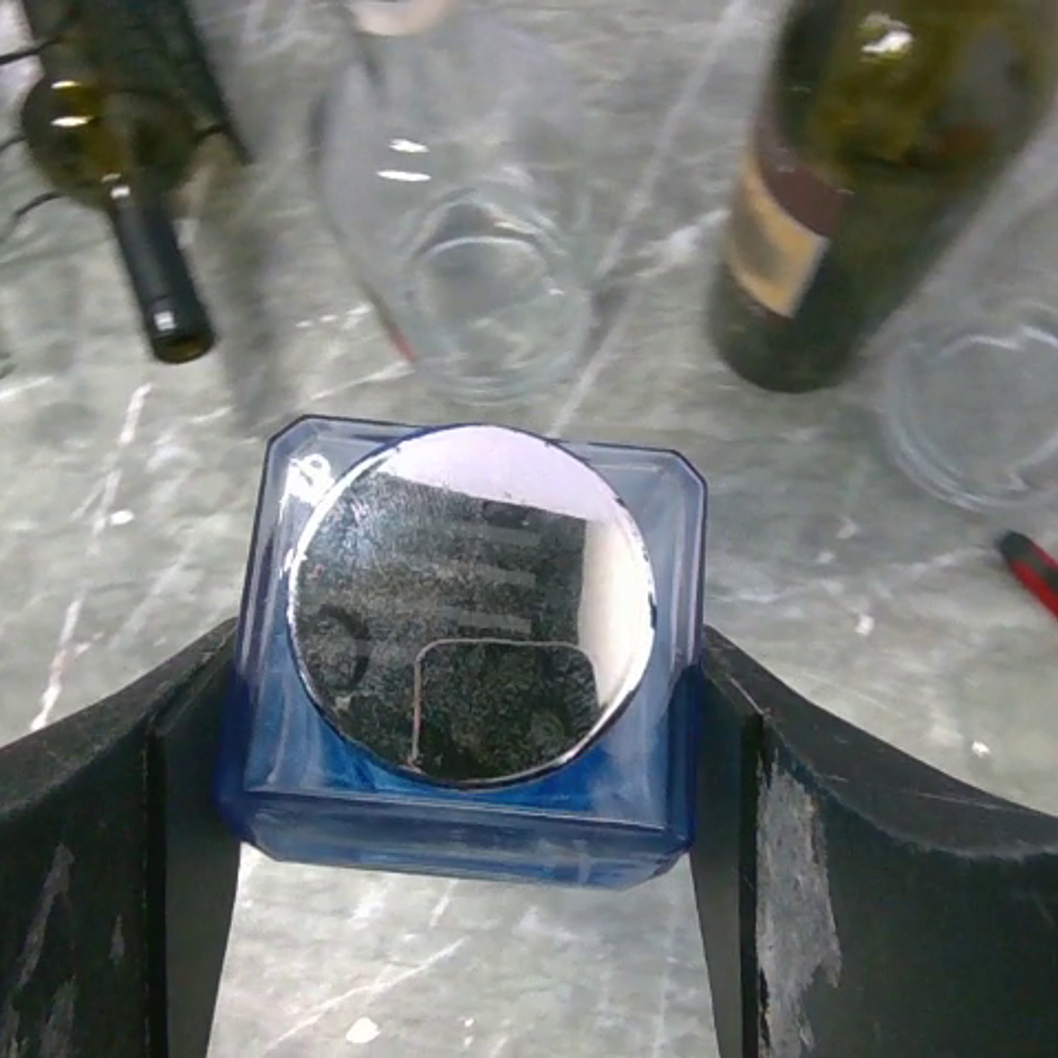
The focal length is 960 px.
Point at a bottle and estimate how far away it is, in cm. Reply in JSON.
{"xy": [911, 82], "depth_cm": 22.6}
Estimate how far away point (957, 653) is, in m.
0.391
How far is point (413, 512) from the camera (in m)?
0.113
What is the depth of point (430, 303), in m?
0.328
